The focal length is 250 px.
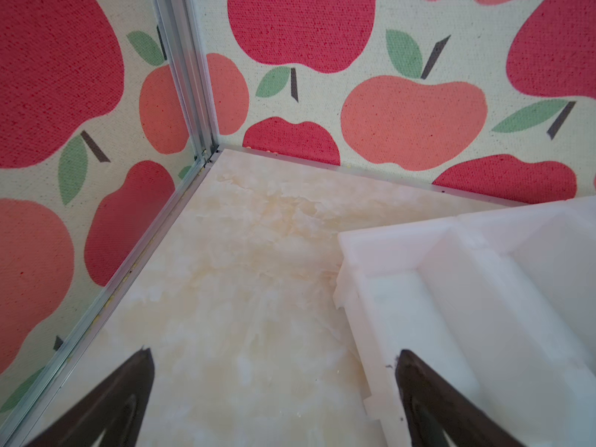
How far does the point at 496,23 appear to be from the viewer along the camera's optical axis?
29.2 centimetres

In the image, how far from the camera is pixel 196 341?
247mm

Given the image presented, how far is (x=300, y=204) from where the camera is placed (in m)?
0.369

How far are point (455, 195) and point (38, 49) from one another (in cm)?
53.2

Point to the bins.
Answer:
(354, 294)

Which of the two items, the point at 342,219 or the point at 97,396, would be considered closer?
the point at 97,396

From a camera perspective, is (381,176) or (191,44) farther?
(381,176)

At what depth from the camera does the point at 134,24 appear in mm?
282

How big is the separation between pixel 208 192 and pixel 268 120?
0.522 ft

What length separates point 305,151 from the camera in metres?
0.452

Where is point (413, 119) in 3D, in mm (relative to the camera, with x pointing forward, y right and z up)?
(377, 165, 142)

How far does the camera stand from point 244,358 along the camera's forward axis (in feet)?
0.795

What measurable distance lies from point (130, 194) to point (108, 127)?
89mm

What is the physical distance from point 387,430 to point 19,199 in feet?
1.204

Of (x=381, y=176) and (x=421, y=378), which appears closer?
(x=421, y=378)

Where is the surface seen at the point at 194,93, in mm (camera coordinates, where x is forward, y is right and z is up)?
(388, -170, 198)

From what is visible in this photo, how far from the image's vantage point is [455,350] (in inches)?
10.49

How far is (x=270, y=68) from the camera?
367 mm
